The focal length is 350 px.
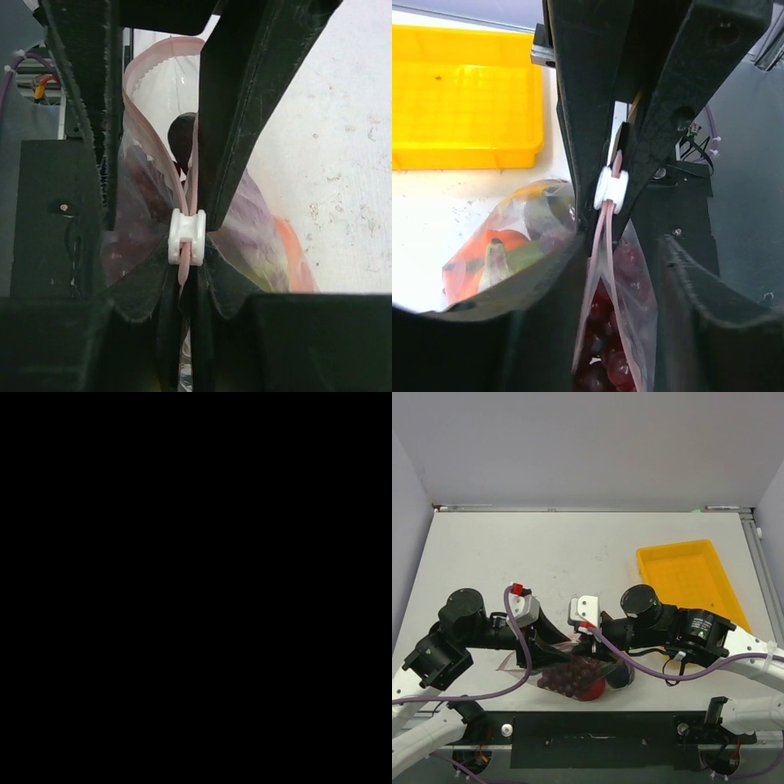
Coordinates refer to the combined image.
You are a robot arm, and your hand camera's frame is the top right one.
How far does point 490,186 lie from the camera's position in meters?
0.511

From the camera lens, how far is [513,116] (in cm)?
58.3

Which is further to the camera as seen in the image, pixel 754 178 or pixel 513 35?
pixel 513 35

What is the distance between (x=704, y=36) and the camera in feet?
0.307

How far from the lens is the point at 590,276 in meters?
0.145

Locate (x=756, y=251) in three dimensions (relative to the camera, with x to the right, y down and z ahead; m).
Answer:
(0.244, 0.080, 0.486)

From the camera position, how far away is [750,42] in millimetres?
93

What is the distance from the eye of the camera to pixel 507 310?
7.0 cm

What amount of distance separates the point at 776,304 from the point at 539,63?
0.441m

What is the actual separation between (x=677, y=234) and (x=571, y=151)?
383mm

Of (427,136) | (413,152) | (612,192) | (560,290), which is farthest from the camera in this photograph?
(427,136)

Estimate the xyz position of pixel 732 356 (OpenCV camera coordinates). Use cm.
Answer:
(1.9, 2.1, 4.4)

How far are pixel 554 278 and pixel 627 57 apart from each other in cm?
8.0

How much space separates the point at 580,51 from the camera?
104mm

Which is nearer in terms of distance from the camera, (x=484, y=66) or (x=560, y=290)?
(x=560, y=290)

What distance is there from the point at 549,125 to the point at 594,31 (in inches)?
19.44

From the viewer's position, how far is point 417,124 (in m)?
0.557
